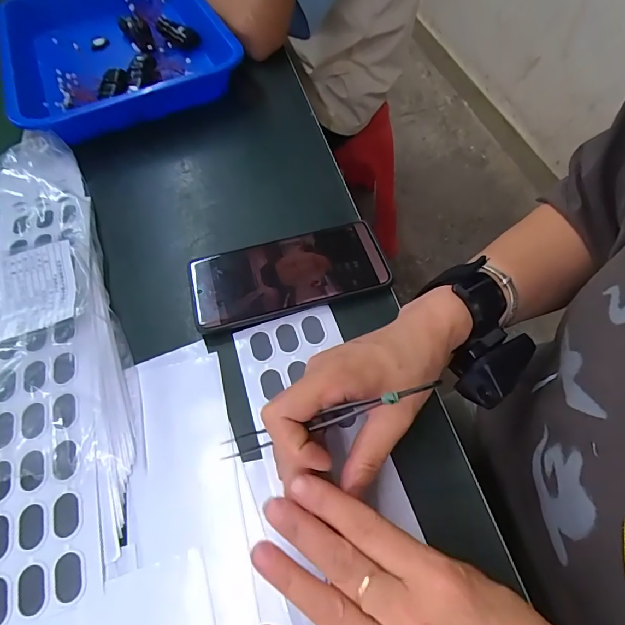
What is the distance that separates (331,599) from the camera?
0.197 m

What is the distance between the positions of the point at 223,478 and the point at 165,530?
0.045 meters

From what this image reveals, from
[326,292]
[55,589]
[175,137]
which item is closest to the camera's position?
[55,589]

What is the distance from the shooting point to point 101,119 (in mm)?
463

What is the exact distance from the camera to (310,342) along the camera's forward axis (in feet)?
1.060

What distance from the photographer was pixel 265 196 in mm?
426

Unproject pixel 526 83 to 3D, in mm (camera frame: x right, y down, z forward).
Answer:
(686, -731, 1321)

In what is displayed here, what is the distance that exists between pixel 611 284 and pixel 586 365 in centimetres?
4.9

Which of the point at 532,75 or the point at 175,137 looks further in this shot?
the point at 532,75

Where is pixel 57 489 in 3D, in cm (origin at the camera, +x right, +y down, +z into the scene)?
(-16.4, 11.4, 26.5)

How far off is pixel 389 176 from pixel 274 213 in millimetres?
866

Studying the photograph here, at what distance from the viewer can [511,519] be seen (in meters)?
0.344

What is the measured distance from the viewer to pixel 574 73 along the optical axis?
40.87 inches

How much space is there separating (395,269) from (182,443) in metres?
1.018

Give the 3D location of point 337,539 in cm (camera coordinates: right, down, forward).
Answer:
(1.2, 11.3, 20.5)

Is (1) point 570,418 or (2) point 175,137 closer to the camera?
(1) point 570,418

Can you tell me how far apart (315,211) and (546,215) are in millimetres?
200

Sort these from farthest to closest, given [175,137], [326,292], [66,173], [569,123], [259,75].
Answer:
[569,123] > [259,75] > [175,137] > [66,173] > [326,292]

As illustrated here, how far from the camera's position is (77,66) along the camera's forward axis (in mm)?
523

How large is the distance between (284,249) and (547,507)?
27.0 cm

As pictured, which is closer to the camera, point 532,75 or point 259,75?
point 259,75

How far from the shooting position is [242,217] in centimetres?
40.2

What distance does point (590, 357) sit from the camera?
9.49 inches
